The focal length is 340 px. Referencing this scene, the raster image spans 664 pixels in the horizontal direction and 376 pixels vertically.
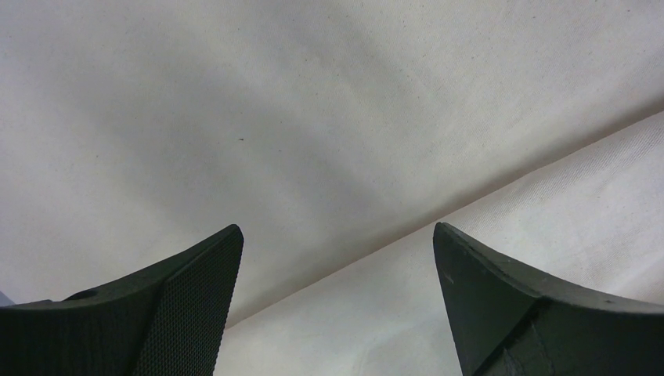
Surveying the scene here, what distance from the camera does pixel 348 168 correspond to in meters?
0.186

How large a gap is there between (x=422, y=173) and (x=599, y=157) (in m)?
0.090

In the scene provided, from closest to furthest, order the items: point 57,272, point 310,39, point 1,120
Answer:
point 310,39 → point 1,120 → point 57,272

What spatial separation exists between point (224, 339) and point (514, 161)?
0.716ft

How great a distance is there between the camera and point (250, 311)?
0.229 meters

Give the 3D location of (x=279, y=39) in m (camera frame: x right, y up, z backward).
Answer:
(-0.028, 0.072, -0.164)

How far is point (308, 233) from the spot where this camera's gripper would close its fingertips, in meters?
0.056

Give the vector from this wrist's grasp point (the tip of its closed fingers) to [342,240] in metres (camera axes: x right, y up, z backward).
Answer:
(0.003, -0.012, -0.053)

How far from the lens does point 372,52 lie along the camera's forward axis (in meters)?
0.163

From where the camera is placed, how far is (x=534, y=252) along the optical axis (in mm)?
196

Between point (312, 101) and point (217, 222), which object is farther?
point (217, 222)

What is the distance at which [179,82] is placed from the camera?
176 mm

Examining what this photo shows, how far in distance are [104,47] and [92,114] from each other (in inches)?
1.51

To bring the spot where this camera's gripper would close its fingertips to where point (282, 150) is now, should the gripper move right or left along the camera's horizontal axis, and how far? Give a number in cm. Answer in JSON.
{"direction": "left", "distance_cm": 3.0}

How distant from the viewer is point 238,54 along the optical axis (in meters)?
0.168

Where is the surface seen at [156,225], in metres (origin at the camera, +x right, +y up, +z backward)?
(-0.113, -0.023, -0.209)

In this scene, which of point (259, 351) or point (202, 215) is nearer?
point (202, 215)

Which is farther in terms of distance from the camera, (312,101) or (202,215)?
(202,215)

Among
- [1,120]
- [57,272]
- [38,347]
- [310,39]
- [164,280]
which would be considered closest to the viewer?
[38,347]

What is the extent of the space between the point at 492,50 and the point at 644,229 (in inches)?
5.28

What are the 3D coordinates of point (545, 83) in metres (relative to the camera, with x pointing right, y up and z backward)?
(0.101, 0.051, -0.162)

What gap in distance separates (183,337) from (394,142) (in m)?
0.130

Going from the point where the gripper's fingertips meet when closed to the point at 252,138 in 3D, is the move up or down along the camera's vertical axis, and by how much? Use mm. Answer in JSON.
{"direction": "up", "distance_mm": 46}

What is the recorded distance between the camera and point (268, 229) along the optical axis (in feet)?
0.668

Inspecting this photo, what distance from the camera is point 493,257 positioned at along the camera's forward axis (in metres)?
0.101

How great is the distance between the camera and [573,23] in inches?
6.00

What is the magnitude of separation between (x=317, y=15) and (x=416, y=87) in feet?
0.193
